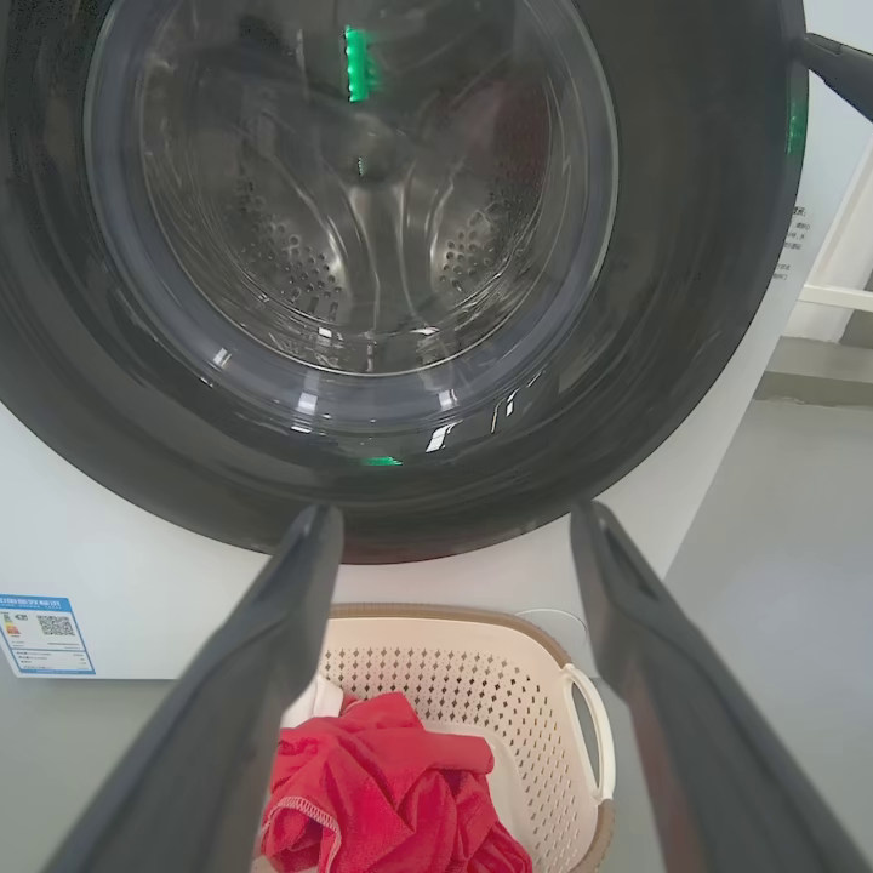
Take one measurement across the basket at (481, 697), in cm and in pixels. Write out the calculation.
Actual size ≈ 23.0 cm
Edges: (380, 605), (613, 817)
Size in the image = √((613 − 380)² + (817 − 605)²) = 315 px
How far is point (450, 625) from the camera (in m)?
0.506
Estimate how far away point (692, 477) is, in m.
0.460
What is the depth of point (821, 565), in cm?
83.8
